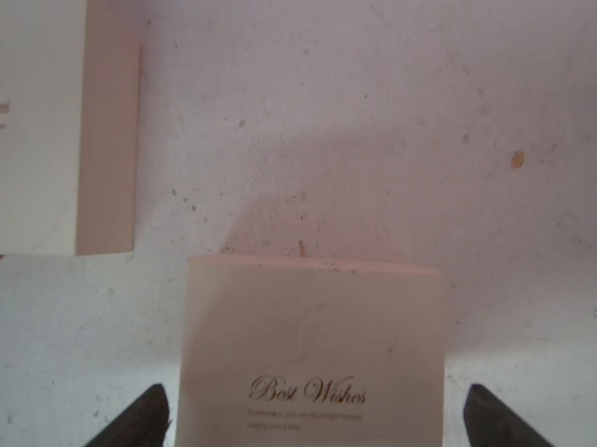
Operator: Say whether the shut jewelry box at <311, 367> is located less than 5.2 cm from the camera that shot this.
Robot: no
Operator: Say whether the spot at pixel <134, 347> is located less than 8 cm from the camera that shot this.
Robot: no
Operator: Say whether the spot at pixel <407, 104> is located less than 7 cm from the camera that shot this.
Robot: no
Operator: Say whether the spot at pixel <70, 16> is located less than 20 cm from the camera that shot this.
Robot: yes
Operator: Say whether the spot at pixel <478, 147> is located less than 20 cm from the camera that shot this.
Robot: yes
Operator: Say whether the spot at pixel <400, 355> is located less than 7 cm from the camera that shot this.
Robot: no
